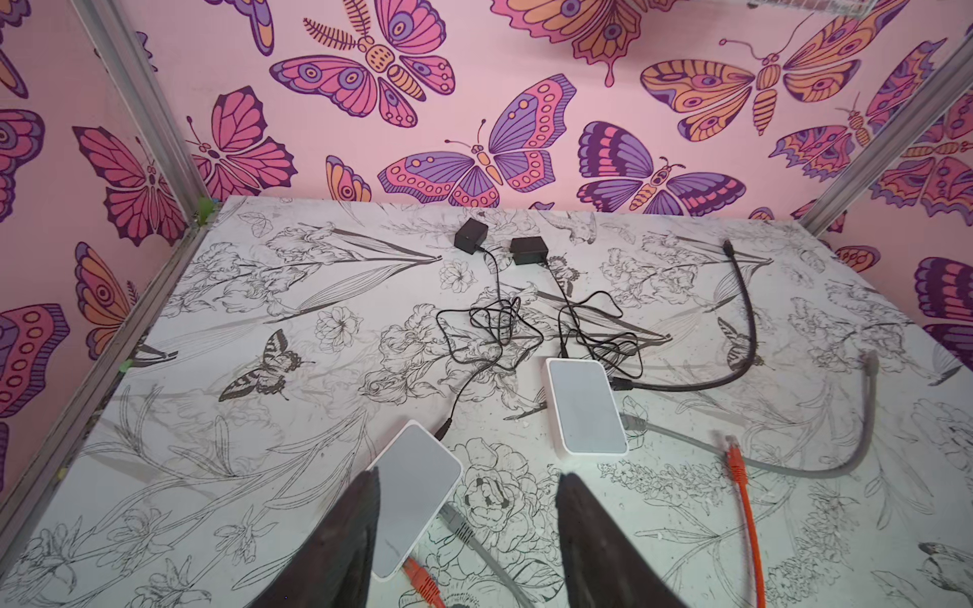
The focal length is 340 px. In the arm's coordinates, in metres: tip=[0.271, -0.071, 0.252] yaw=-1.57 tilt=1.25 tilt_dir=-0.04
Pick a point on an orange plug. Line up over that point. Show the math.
Orange plug: pixel (423, 583)
Spot straight below the gripper: (428, 601)
Error right in the image ≈ -0.005 m
Error up in the image ≈ 0.008 m
Image right, in the arm's axes = (cos(yaw), sin(yaw)) = (cos(-1.57), sin(-1.57)) = (0.001, -1.000)
Image up, in the arm's axes = (-sin(yaw), cos(yaw)) = (1.000, 0.001)
Move = error right × image right + error up × image up = -0.005 × (0.001, -1.000) + 0.008 × (1.000, 0.001) = (0.008, 0.005) m
New position = tip + move = (0.271, -0.071) + (0.008, 0.005) = (0.279, -0.066) m
Length of the move = √(0.008² + 0.005²) = 0.009 m
Lined up already (within 0.02 m)? 0.009 < 0.02, so yes
